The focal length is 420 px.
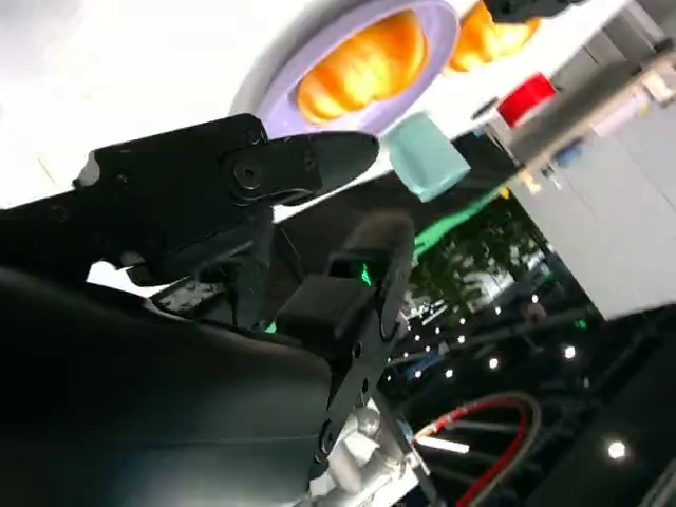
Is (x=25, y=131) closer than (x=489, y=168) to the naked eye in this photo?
Yes

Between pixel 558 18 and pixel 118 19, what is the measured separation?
569mm

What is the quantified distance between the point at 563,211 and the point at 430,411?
370.7 centimetres

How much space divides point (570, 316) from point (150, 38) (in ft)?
17.569

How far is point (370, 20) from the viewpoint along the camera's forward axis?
0.248 m

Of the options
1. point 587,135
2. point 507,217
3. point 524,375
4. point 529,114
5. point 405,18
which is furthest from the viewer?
point 524,375

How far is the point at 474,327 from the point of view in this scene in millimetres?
5315

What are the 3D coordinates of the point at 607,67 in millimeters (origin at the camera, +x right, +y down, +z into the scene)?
(1203, -853, 1828)

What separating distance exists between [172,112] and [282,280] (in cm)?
66.1

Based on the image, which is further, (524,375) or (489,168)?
(524,375)

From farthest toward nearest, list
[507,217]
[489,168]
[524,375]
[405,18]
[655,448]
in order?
[524,375] > [507,217] > [655,448] > [489,168] > [405,18]

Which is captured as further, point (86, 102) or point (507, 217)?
point (507, 217)

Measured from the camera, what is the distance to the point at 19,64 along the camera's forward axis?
17.6 centimetres

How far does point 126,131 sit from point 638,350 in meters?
5.059

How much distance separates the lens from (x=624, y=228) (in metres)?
2.316

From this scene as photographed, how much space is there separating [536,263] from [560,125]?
2.610m

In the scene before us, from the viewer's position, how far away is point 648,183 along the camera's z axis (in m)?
2.115

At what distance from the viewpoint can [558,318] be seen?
15.796 feet

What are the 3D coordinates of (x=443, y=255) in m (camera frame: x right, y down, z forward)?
(1.171, -0.029, 4.639)

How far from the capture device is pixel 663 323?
13.563 ft

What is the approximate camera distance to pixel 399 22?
0.265 m

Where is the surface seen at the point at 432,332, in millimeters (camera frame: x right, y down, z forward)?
(1220, 968, 5372)

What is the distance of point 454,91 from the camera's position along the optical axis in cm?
55.1
